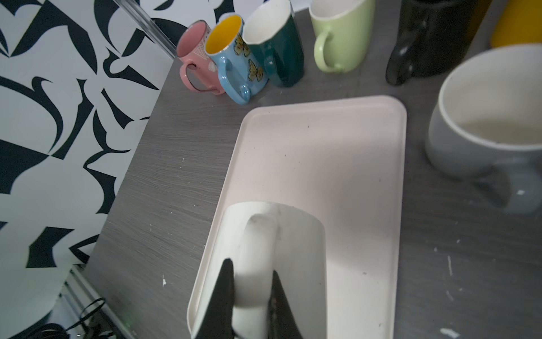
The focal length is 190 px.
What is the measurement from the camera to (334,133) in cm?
29.8

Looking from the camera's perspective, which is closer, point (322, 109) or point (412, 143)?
point (412, 143)

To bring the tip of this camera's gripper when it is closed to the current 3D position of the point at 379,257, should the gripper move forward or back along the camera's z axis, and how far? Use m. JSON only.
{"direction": "forward", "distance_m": 0.126}

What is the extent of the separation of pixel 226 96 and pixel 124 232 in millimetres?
411

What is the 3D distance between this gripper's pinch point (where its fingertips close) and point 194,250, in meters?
0.30

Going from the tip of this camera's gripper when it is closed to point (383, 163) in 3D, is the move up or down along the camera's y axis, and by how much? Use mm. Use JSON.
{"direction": "up", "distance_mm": 61}

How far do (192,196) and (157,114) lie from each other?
0.34 metres

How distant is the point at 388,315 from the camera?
201mm

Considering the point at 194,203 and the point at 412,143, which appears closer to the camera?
the point at 412,143

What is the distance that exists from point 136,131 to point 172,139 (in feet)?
0.79

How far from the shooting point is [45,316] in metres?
0.51

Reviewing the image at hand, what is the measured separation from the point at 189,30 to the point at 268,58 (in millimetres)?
240

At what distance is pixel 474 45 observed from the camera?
0.25 m

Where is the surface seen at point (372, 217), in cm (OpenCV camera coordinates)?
(14.2, 5.5, 23.7)

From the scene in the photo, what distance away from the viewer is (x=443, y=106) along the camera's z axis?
155mm

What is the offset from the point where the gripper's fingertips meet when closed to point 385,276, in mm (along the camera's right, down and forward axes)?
(144, 60, 119)

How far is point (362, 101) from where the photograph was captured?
28.6 cm

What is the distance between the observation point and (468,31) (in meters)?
0.21

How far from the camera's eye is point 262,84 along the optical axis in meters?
0.40

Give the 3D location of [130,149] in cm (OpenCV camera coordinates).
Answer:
(-43.7, -7.2, 64.8)

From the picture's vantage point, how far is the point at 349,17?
0.24 m

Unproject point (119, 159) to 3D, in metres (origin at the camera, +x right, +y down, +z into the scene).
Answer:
(-0.457, -0.036, 0.623)

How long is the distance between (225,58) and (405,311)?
406mm

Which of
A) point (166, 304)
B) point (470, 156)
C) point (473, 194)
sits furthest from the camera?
point (166, 304)

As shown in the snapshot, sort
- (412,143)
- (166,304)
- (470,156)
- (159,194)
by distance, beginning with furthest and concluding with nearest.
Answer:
(159,194), (166,304), (412,143), (470,156)

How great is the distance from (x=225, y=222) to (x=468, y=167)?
22.0 centimetres

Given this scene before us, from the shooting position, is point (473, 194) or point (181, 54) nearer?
point (473, 194)
